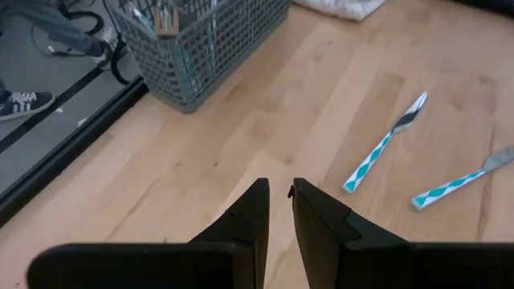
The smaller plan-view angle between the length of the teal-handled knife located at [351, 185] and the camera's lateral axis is 45 deg.
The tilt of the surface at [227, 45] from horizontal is 89 deg.
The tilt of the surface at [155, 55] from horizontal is 90 deg.
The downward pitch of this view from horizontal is 59 deg.
